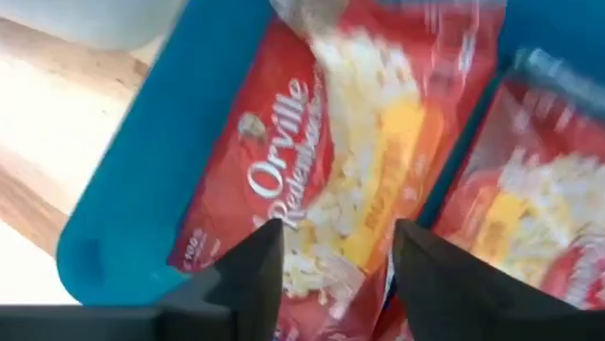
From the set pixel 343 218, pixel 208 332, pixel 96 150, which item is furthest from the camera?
pixel 96 150

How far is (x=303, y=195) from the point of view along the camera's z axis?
16.3 centimetres

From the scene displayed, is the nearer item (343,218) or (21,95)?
(343,218)

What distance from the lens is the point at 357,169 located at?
6.00 inches

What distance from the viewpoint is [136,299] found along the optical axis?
16.0 centimetres

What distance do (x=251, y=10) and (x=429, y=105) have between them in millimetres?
93

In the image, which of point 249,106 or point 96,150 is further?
point 96,150

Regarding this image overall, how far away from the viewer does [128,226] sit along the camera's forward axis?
0.164m

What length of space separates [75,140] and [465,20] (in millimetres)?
246

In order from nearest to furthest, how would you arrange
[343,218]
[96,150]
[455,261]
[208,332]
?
[208,332] < [455,261] < [343,218] < [96,150]

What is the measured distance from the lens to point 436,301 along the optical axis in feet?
0.254

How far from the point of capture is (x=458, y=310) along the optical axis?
6.9 centimetres

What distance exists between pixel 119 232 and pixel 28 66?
0.188 meters

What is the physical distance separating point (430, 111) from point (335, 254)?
7.1 centimetres

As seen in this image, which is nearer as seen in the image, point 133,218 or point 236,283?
point 236,283

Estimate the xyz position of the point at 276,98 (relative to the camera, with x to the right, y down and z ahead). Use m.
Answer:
(-0.012, -0.034, 0.172)

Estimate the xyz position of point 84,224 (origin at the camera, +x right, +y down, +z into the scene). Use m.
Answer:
(-0.092, 0.023, 0.150)

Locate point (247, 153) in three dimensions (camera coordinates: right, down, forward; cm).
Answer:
(-2.6, -0.8, 17.3)

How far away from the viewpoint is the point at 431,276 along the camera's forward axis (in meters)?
0.079

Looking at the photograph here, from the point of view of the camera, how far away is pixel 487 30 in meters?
0.146

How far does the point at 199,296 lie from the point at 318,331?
107 millimetres

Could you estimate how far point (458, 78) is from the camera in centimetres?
14.4

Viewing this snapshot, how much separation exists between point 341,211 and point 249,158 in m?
0.051
